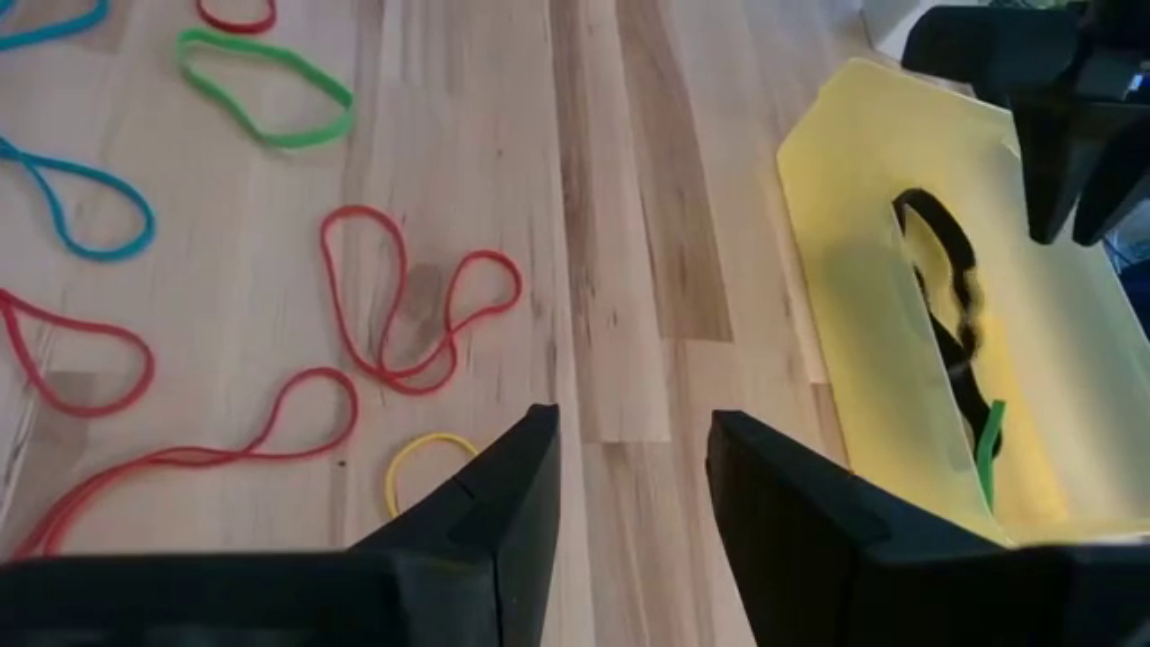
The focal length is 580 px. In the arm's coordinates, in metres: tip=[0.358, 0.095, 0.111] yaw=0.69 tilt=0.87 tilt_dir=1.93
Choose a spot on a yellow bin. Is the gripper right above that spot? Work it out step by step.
Yellow bin: pixel (892, 135)
Spot straight below the gripper: (498, 510)
Gap right in the image ≈ 0.233 m
Gap up in the image ≈ 0.238 m
Image right, in the arm's axes = (cos(yaw), sin(yaw)) = (cos(0.69), sin(0.69)) = (0.771, 0.637)
Image up, in the arm's axes = (-sin(yaw), cos(yaw)) = (-0.637, 0.771)
Move = gap right · image right + gap up · image up = 0.233 · (0.771, 0.637) + 0.238 · (-0.637, 0.771) = (0.028, 0.332) m
New position = tip + move = (0.358, 0.095) + (0.028, 0.332) = (0.386, 0.427) m
Distance to move = √(0.028² + 0.332²) = 0.333 m
Lined up (within 0.02 m)? 0.333 ≥ 0.02, so no
